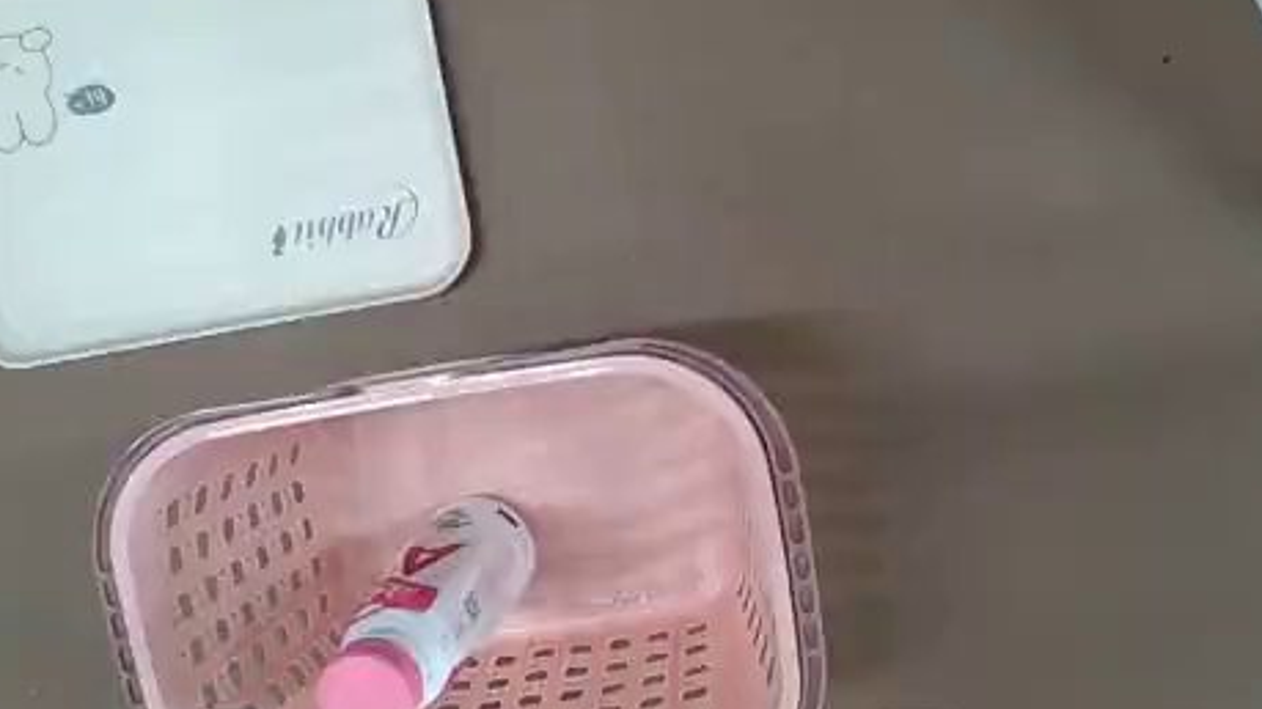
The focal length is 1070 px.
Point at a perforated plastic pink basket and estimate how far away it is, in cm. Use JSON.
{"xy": [609, 693], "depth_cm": 54.3}
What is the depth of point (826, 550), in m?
0.602
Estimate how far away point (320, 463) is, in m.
0.603
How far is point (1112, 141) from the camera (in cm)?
55.8
